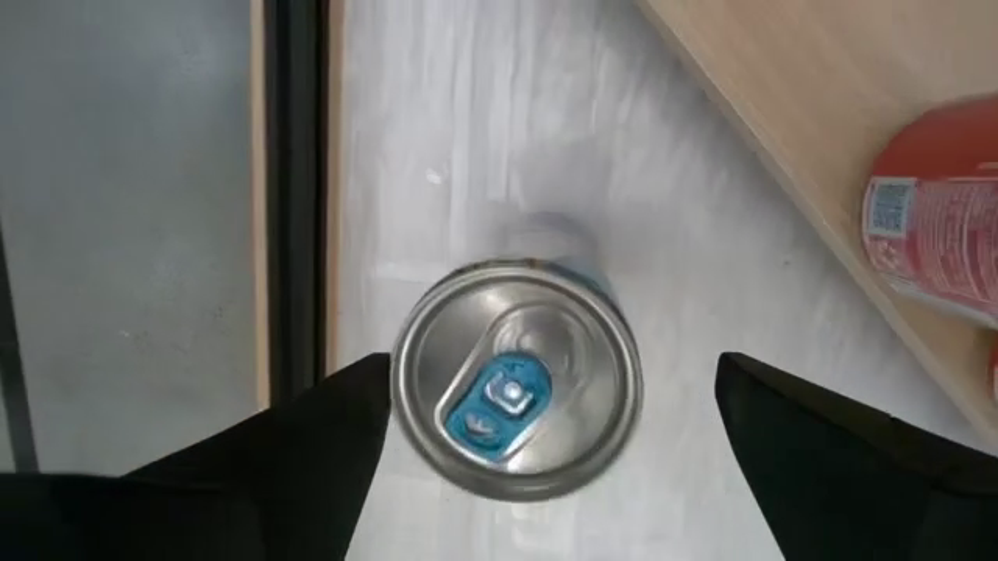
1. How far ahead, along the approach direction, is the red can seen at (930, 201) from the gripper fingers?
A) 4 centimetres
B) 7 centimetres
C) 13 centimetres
A)
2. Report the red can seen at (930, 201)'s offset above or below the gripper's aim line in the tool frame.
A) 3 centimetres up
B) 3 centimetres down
A)
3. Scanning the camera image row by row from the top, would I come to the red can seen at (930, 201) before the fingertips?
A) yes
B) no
A)
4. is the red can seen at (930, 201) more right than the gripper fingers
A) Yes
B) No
A)
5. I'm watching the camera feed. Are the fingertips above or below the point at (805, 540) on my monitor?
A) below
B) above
B)
